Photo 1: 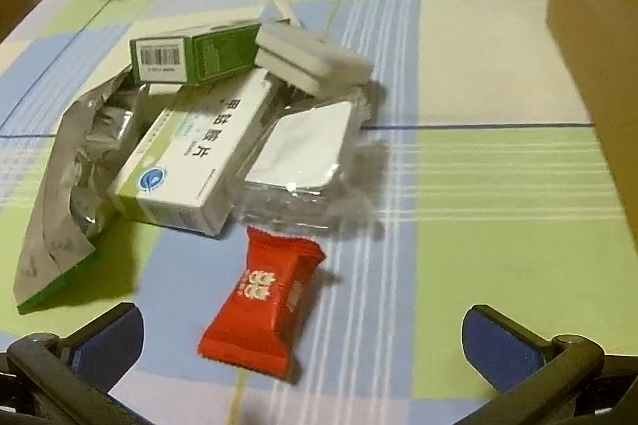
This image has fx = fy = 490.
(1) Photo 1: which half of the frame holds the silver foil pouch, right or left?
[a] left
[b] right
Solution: [a] left
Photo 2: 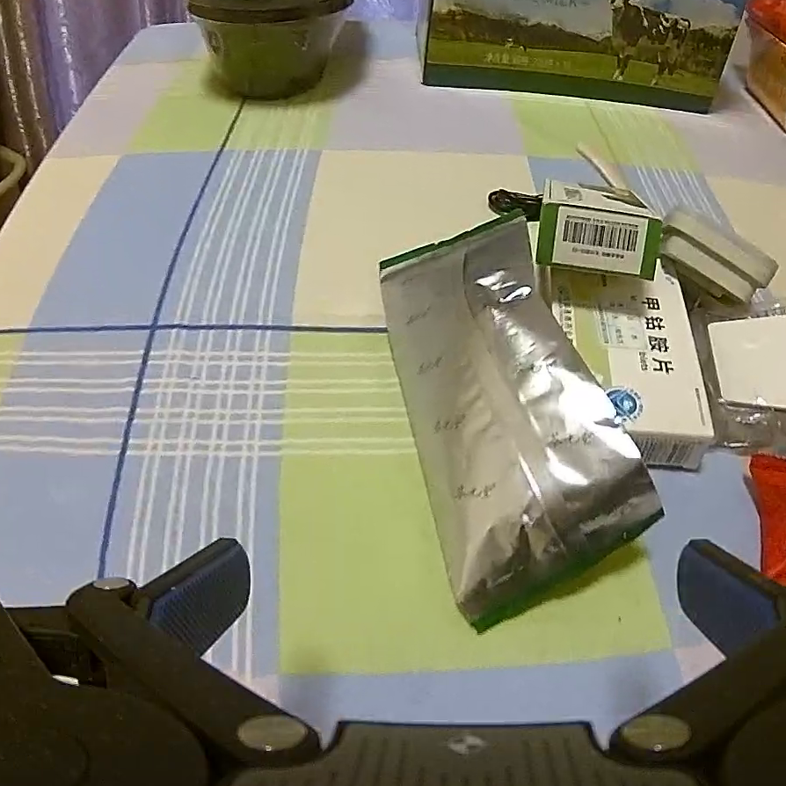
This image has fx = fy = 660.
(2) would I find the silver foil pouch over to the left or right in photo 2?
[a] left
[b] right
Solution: [b] right
